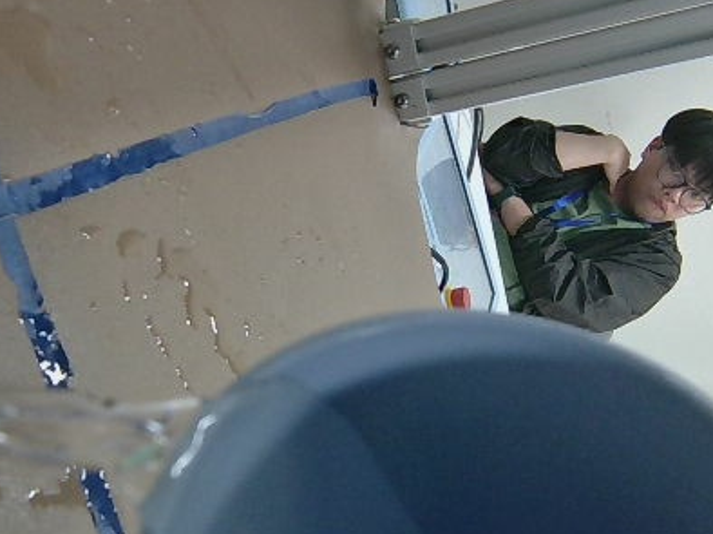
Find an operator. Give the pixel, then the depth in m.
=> (x=592, y=225), 1.843m
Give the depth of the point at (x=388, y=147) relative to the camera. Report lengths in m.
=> Roughly 0.560m.
